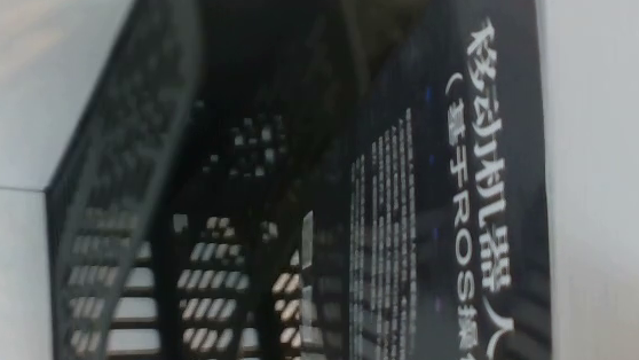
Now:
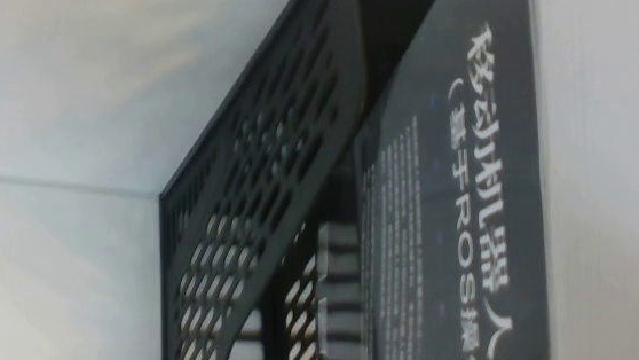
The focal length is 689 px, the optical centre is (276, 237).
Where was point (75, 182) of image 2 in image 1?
out of view
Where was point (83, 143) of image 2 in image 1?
out of view
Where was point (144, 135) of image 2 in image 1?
[17, 125]
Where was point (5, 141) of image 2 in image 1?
out of view
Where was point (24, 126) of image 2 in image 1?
out of view
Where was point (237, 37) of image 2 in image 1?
[96, 20]
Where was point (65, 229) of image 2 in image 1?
out of view
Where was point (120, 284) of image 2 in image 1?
[4, 278]
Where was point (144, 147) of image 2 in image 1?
[19, 137]
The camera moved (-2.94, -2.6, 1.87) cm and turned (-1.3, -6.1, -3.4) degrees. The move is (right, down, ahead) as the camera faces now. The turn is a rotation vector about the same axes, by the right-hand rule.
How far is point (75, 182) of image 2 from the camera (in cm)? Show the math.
Same point in image 1: out of view, so can't triangulate
Estimated depth ≈ 49.1 cm
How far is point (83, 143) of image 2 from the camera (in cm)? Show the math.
Same point in image 1: out of view, so can't triangulate
Estimated depth ≈ 44.7 cm
